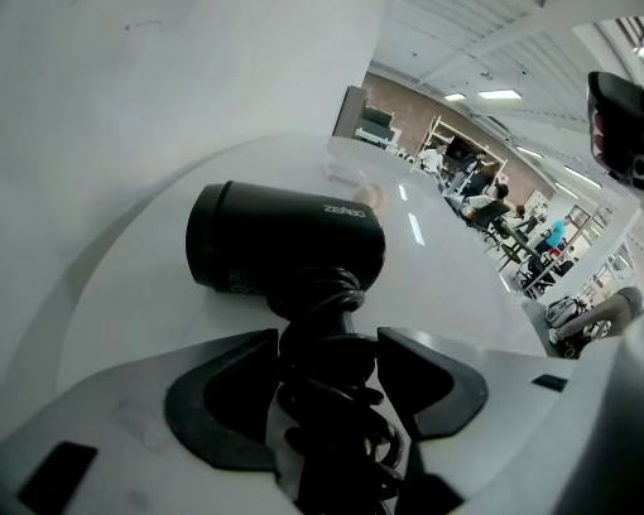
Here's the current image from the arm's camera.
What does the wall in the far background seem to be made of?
It seems to be made of brick.
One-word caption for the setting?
Workspace
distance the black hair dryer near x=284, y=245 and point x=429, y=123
607cm.
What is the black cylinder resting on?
It is resting on a shiny white table.
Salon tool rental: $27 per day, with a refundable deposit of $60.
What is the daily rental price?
The daily rental price is $27.
